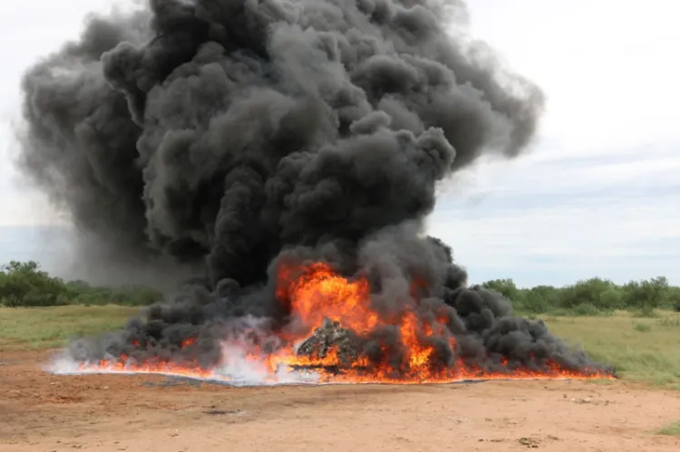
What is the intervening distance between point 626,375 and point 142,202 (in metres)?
26.2

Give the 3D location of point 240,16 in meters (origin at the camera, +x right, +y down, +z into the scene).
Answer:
(-4.75, -10.03, 32.12)

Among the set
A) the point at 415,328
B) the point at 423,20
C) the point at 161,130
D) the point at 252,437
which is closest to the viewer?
the point at 252,437

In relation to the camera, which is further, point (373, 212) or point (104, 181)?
point (104, 181)

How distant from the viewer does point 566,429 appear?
14445 mm

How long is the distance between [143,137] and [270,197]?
316 inches

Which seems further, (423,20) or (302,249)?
(423,20)

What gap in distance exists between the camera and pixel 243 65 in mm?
31594

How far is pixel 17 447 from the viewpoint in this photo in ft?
43.3

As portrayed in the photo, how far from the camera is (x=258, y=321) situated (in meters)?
26.0

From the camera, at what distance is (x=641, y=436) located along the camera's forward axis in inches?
543

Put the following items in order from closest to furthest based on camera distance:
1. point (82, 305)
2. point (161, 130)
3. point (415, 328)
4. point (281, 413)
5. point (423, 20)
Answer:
1. point (281, 413)
2. point (415, 328)
3. point (161, 130)
4. point (423, 20)
5. point (82, 305)

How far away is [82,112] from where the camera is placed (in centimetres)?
3650

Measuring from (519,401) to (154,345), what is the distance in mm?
14413

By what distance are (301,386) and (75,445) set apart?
8.83 meters

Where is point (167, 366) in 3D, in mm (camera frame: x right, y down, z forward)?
(-6261, 5094, 24328)

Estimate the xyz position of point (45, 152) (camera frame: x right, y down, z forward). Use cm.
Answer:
(-1752, -437, 3997)

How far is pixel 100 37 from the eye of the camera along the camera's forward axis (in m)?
40.7

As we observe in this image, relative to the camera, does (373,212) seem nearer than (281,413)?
No

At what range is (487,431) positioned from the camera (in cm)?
1427

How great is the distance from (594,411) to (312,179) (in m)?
14.5

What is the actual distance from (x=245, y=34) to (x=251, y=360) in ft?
54.5

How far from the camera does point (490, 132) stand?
33.9m
